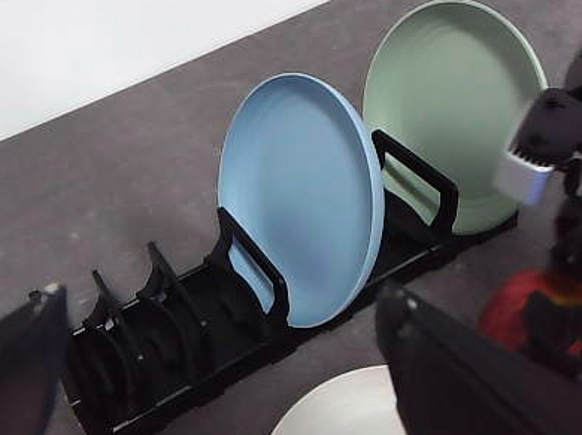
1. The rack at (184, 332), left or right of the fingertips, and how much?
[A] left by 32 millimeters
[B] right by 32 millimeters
[A] left by 32 millimeters
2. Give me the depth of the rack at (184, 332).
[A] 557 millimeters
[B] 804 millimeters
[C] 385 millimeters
[A] 557 millimeters
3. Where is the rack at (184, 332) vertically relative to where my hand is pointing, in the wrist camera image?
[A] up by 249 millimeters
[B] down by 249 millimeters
[B] down by 249 millimeters
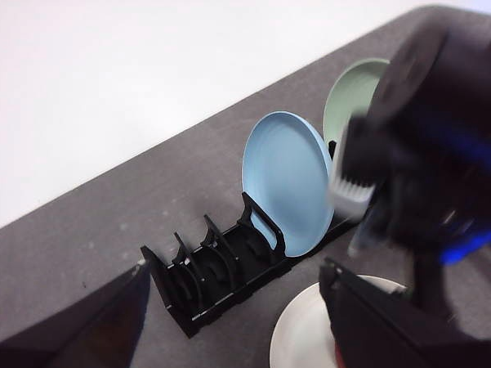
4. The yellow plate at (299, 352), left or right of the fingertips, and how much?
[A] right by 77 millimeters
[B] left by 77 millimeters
[A] right by 77 millimeters
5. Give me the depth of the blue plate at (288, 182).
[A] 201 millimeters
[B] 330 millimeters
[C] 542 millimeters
[C] 542 millimeters
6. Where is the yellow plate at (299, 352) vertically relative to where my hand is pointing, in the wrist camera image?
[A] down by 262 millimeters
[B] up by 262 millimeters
[A] down by 262 millimeters
